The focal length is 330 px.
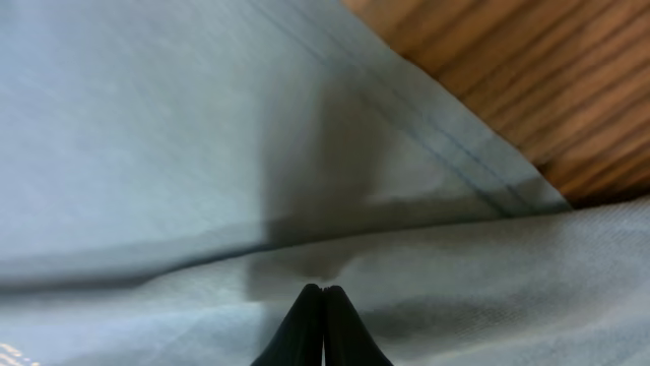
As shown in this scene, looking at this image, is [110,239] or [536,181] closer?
[536,181]

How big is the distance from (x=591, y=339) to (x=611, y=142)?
0.07m

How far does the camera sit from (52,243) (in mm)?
137

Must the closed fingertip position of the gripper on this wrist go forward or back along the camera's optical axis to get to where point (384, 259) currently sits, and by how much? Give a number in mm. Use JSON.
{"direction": "forward", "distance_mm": 20}

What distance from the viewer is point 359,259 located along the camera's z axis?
0.382 feet

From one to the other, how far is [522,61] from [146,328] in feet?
0.57

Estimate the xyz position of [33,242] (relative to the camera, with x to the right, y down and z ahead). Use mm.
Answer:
(-123, 26, 138)

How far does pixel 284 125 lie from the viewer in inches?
4.14

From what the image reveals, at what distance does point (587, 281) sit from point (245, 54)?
130 millimetres

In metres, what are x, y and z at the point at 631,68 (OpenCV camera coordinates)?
(0.082, -0.030, 0.086)

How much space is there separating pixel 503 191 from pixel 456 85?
0.121 feet

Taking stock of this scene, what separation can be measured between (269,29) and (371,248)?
0.253 ft

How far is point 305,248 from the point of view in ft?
0.39

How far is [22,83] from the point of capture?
113mm

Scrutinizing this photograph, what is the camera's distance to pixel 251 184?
0.375 feet

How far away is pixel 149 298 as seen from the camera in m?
0.14

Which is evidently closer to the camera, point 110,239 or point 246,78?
point 246,78

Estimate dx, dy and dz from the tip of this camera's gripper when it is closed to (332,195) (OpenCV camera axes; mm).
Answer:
(4, -30, 17)

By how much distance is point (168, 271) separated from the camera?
5.28 inches

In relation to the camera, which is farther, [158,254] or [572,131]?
[158,254]

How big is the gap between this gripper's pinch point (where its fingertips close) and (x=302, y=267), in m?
0.03

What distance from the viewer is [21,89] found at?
0.11 metres

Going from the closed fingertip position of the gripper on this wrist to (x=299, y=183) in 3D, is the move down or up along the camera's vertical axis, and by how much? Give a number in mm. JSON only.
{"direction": "up", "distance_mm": 34}

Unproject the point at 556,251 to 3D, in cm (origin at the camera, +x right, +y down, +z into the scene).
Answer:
(7.5, 2.2, 10.4)

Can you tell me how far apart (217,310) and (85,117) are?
8.7 cm
